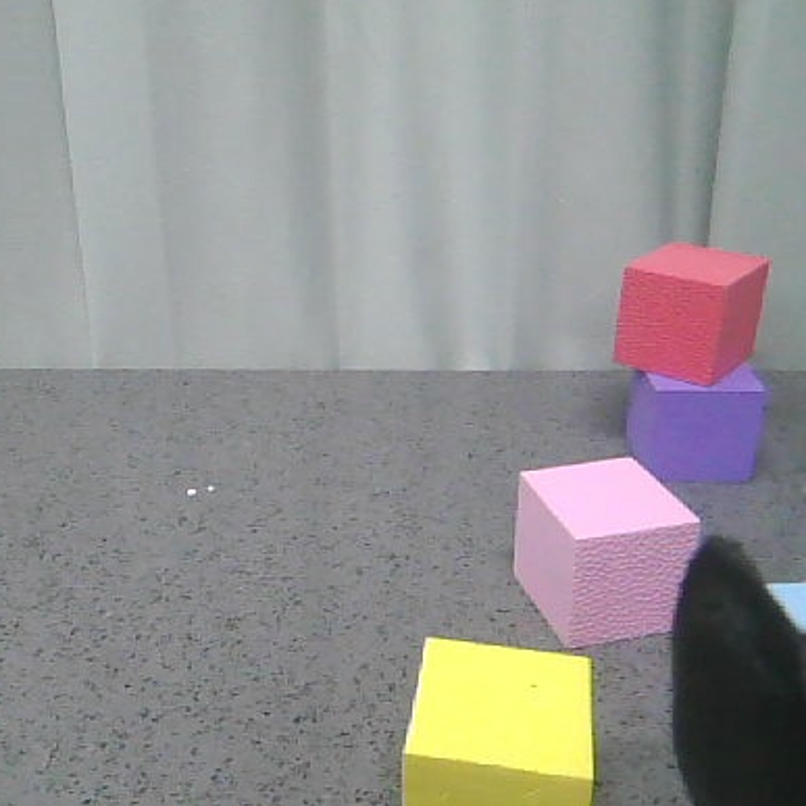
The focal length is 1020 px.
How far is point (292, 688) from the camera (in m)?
0.45
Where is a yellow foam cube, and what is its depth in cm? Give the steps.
Pixel: (498, 744)
Opposite edges: (404, 761), (592, 786)
Size in pixels = sqrt((592 - 404)^2 + (786 - 761)^2) = 190 px
Physical size: about 5.8 cm
Distance from the camera = focal length * physical size / size in pixels = 1020 * 5.8 / 190 = 31.1 cm
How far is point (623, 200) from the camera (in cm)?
69.3
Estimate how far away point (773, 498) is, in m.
0.58
